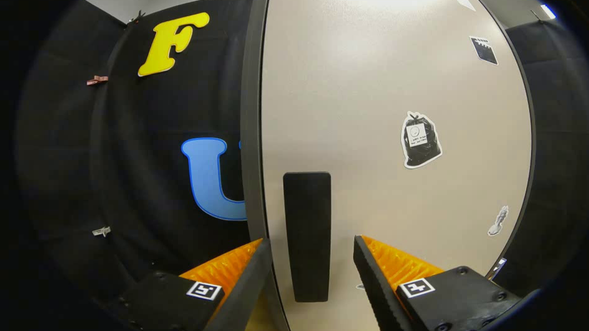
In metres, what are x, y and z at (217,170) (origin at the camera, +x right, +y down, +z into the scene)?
(-0.231, 0.020, 0.582)

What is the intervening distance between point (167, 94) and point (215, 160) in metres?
0.308

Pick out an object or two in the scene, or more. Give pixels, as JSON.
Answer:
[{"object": "shoe cabinet door", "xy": [395, 76]}, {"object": "dark vertical handle", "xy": [307, 235]}]

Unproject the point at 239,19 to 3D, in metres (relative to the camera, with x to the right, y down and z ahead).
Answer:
(-0.206, -0.562, 0.503)

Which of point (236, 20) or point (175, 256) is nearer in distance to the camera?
point (236, 20)

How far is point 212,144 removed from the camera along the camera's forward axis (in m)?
0.573

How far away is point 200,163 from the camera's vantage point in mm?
576

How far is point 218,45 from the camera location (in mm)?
518

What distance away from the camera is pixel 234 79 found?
1.798 feet

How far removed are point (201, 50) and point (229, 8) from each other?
222 mm

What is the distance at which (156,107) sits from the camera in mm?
536

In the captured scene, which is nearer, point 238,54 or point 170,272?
point 238,54

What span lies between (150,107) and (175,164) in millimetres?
242

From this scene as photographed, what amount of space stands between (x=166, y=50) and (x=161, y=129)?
334 mm

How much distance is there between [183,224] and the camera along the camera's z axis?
58.7 cm

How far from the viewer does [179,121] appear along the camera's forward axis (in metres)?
0.551

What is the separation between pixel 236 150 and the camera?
582 mm
